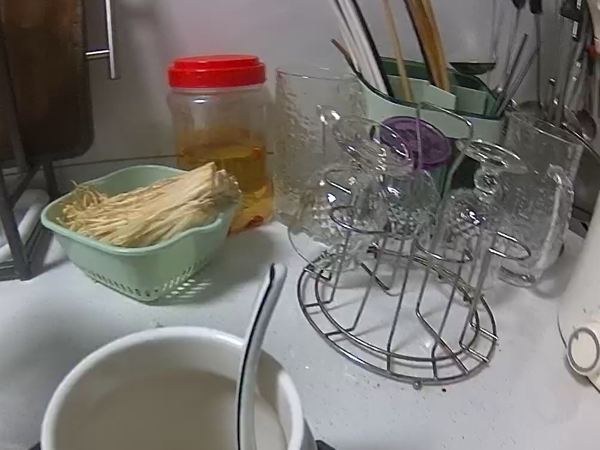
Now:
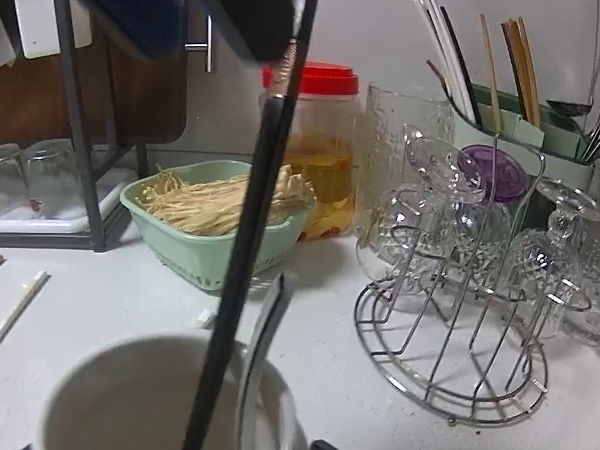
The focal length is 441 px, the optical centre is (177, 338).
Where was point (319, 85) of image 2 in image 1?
[227, 77]
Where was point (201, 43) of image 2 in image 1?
[102, 49]
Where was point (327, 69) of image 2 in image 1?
[233, 60]
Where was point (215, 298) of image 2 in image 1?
[157, 308]
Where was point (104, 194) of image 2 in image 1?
[20, 219]
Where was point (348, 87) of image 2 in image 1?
[255, 76]
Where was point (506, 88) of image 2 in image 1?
[411, 57]
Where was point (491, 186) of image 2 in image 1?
[418, 155]
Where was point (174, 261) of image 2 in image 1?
[108, 278]
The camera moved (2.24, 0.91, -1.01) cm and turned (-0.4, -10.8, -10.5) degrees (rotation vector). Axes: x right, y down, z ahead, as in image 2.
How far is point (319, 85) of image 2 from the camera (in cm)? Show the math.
In image 1: (227, 77)
Lens distortion: too large to triangulate
Depth by eye ≈ 32.4 cm
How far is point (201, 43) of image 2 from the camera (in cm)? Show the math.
In image 1: (102, 49)
Lens distortion: too large to triangulate
Depth by eye ≈ 36.1 cm
